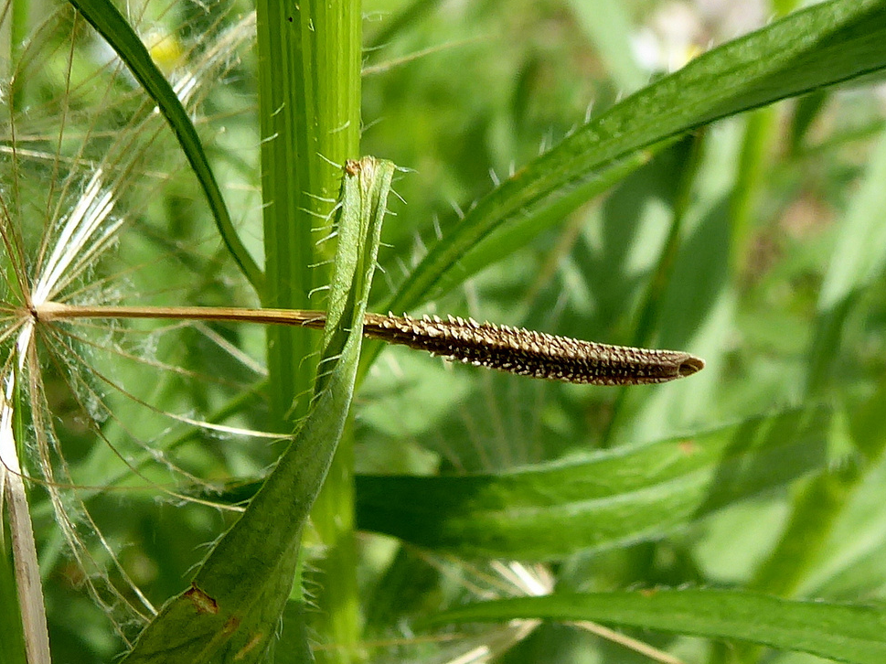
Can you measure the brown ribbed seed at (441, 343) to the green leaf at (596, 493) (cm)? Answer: About 2.0 cm, straight-line.
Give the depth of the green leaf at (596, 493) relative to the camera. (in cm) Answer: It's 7.3 cm away.
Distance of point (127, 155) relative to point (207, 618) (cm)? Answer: Around 3.2 cm.
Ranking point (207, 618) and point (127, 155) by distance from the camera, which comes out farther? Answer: That would be point (127, 155).
